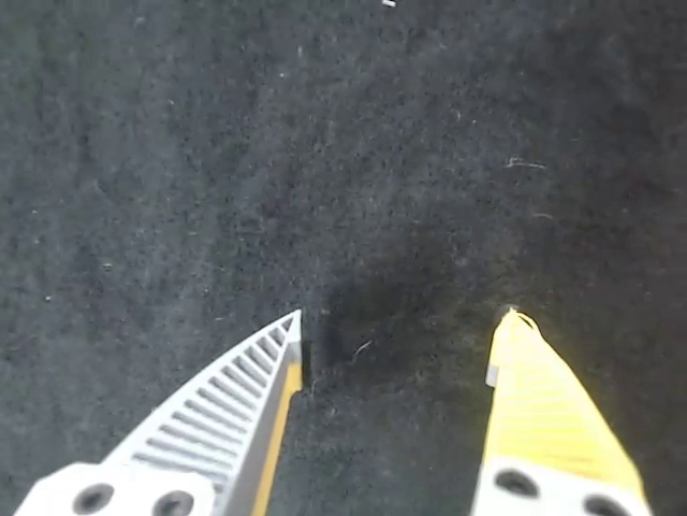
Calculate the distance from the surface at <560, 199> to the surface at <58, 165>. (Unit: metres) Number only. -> 0.13
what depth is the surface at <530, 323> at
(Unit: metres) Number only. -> 0.13
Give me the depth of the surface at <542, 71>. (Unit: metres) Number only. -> 0.12
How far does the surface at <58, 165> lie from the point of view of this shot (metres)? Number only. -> 0.13
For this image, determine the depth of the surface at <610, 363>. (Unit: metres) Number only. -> 0.13
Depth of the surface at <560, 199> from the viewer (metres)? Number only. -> 0.12
